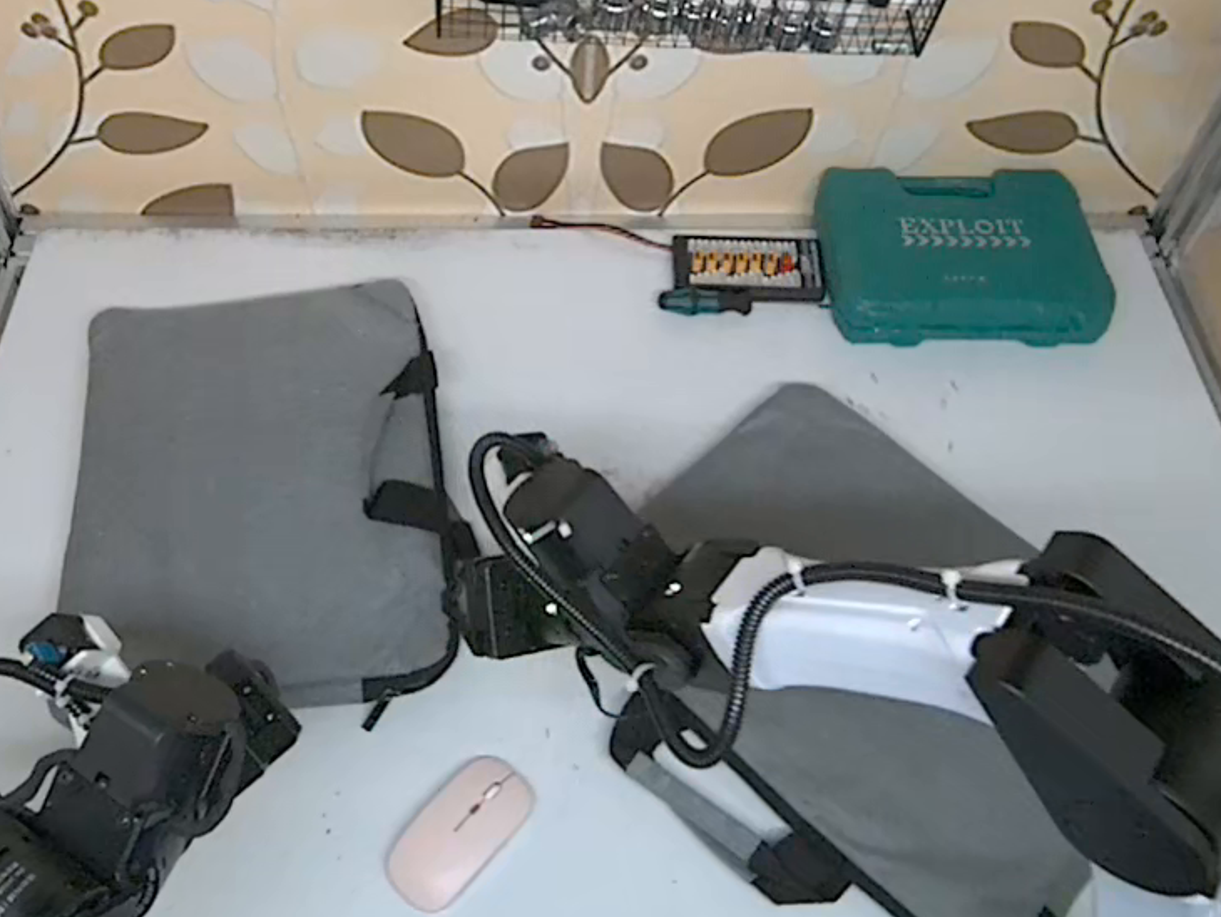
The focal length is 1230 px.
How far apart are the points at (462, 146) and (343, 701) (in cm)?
55.3
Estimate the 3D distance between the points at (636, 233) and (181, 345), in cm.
45.1
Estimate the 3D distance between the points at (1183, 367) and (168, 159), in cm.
98.0
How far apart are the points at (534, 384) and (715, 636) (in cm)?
45.3
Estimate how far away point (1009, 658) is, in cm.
50.6
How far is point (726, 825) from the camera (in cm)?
84.4
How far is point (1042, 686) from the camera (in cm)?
49.7
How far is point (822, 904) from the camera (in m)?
0.821
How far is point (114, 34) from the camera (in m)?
1.101
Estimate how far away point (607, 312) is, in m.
1.170
